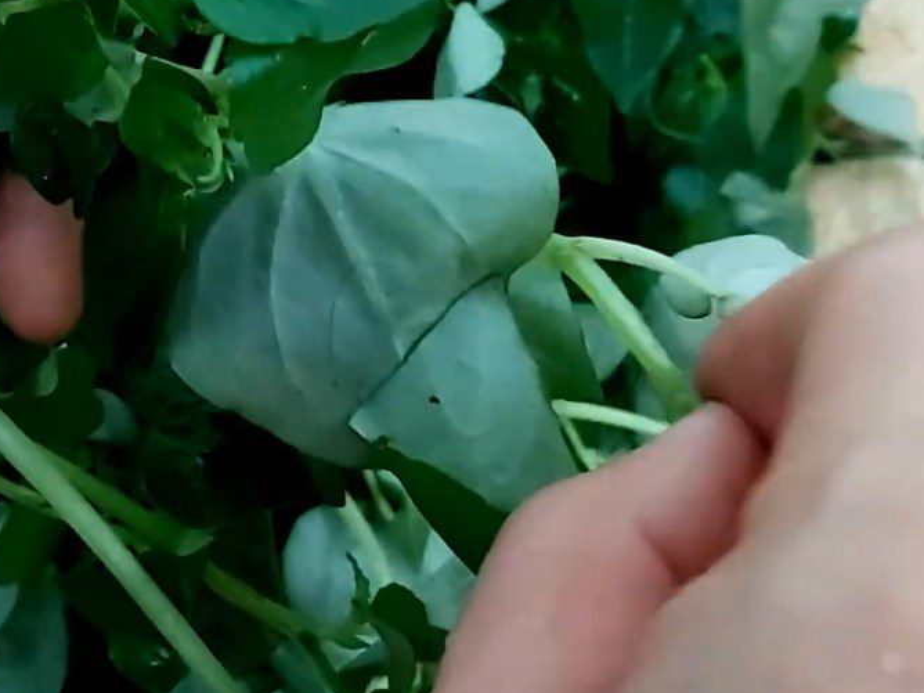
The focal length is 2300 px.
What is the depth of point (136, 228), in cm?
27.8
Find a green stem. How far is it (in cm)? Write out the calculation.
Pixel: (625, 325)
Edges: (556, 237), (690, 410)
Size in pixels = √((690 − 556)² + (410 − 237)²) = 219 px
True size ≈ 2.7 cm
Distance = focal length × true size ÷ size in pixels = 2300 × 2.7 ÷ 219 = 28.4 cm
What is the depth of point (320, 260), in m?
0.274
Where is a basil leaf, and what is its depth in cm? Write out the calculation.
Pixel: (357, 260)
Edges: (199, 393), (523, 119)
Size in pixels = √((523 − 199)² + (393 − 119)²) = 424 px
True size ≈ 5.1 cm
Distance = focal length × true size ÷ size in pixels = 2300 × 5.1 ÷ 424 = 27.7 cm
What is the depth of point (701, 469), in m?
0.245
